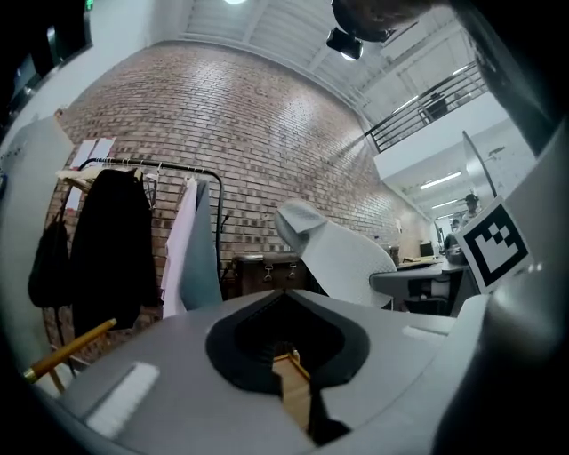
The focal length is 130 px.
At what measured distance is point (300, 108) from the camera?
176.5 cm

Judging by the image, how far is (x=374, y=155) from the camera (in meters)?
3.00

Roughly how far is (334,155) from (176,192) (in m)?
2.01

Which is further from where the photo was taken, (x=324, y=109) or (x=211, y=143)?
(x=324, y=109)

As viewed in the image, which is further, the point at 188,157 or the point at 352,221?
the point at 352,221

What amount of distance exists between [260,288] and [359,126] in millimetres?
4704

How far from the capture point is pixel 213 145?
94.8 cm

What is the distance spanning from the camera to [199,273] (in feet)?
1.17

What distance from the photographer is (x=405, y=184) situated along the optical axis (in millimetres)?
2855

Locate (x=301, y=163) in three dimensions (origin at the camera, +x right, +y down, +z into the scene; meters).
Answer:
(0.188, -0.669, 1.397)

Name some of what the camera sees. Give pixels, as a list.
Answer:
- slipper (342, 259)

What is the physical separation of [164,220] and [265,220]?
2.301 ft

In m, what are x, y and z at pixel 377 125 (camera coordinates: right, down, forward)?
(2.591, -2.775, 2.804)

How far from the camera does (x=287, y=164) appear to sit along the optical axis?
4.229 ft

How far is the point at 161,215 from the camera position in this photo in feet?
2.25

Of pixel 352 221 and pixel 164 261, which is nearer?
pixel 164 261

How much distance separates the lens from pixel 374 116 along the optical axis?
3218 mm

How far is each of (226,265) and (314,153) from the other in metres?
1.59
